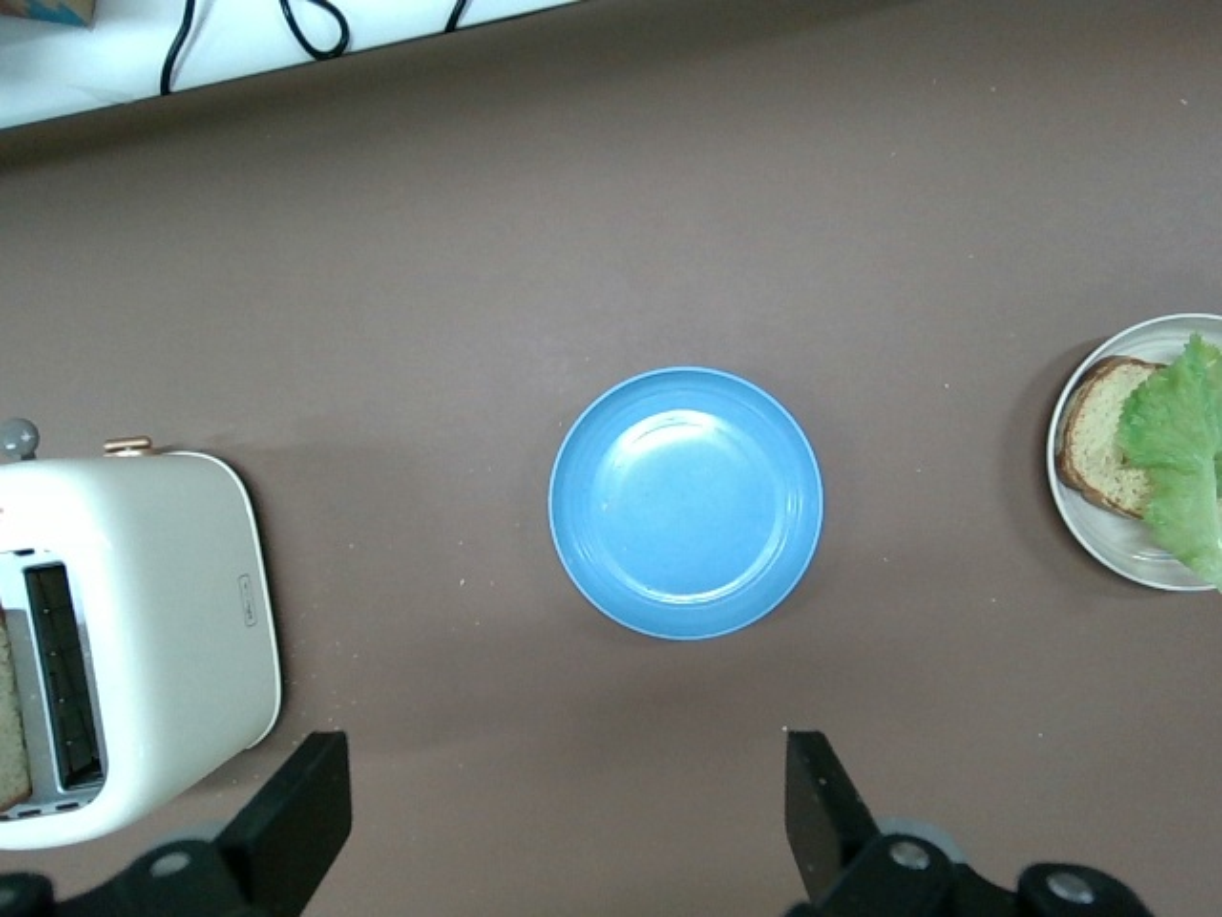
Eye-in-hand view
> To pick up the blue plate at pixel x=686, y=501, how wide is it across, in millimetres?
200 mm
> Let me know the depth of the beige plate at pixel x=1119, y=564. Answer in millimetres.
535 mm
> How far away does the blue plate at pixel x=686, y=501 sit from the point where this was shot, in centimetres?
55.4 cm
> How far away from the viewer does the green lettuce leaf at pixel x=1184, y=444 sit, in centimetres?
50.0 cm
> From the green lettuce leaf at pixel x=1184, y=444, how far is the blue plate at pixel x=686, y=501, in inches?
13.5 in
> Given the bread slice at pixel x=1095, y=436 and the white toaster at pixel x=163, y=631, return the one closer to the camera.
the white toaster
